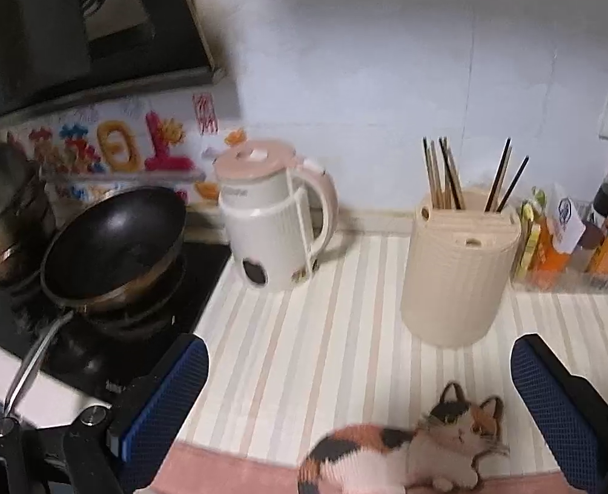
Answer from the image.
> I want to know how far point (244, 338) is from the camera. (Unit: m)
Point (244, 338) sits about 0.578 meters away.
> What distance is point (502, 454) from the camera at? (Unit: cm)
Maybe 37.8 centimeters.
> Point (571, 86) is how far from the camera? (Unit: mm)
I'd estimate 437 millimeters.
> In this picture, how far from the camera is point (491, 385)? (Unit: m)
It's roughly 0.455 meters from the lens.
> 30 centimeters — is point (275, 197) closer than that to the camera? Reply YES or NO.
NO
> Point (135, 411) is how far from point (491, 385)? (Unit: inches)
Close to 20.1 inches.
